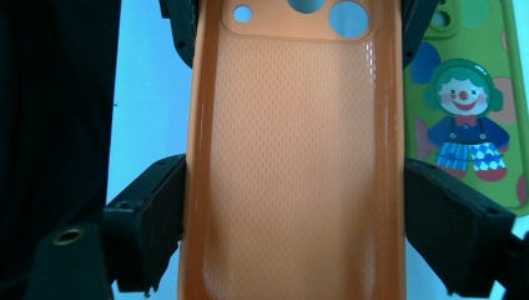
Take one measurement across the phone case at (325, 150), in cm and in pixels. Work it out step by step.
Real size ≈ 6.6 cm
Edges: (187, 150), (402, 150)
Apparent size = 402 - 187 = 215 px
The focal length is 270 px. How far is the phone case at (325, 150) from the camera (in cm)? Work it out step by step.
Depth = focal length * real size / apparent size = 270 * 6.6 / 215 = 8.3 cm
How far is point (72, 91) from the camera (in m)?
0.243
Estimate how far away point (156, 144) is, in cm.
16.5
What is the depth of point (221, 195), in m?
0.086
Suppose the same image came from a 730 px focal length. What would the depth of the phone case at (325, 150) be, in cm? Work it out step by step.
Depth = focal length * real size / apparent size = 730 * 6.6 / 215 = 22.4 cm
